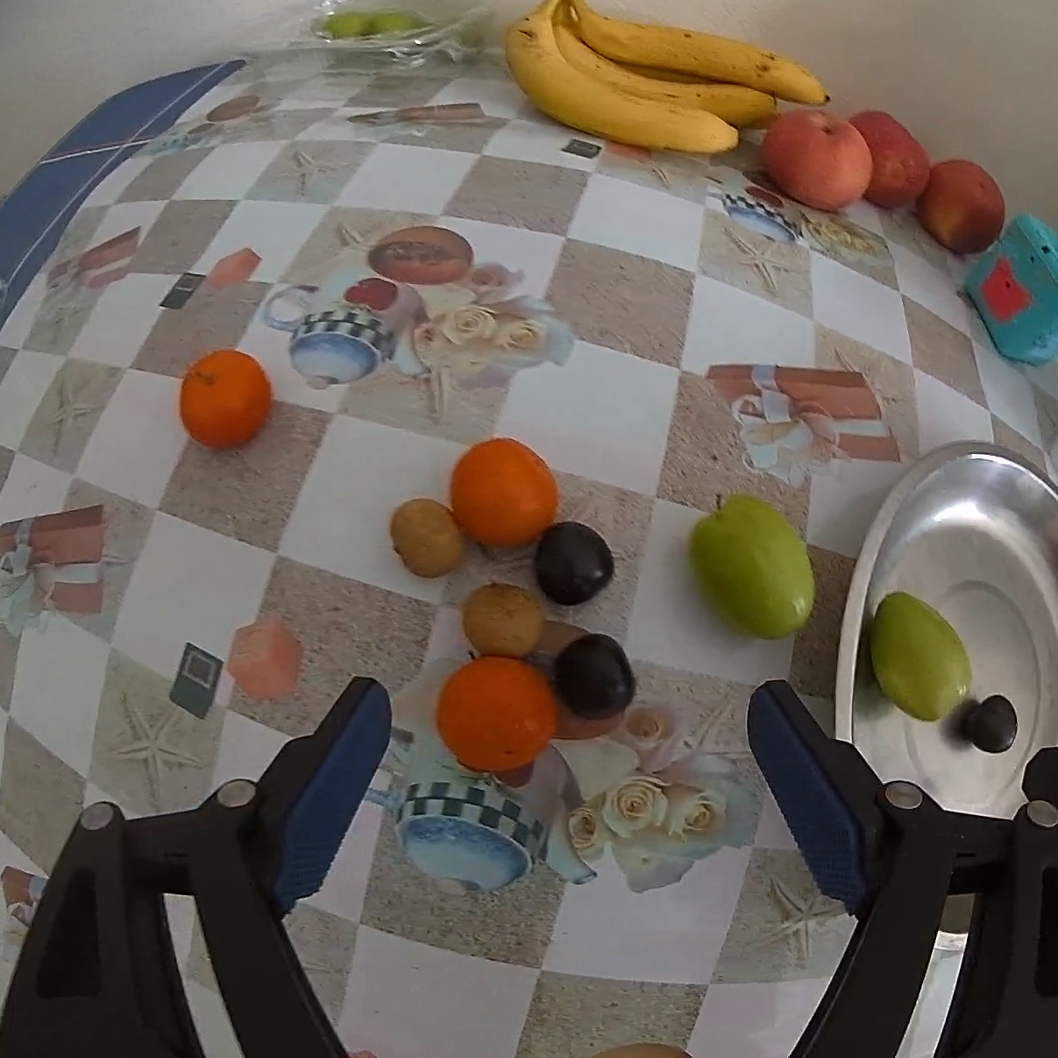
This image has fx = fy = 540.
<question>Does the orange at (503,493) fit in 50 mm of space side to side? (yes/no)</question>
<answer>yes</answer>
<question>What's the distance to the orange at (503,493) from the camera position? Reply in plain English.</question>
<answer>Measured from the camera, the orange at (503,493) is 165 mm away.</answer>
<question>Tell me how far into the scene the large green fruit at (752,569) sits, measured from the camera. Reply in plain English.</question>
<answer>Looking through the camera, the large green fruit at (752,569) is about 162 mm away.</answer>
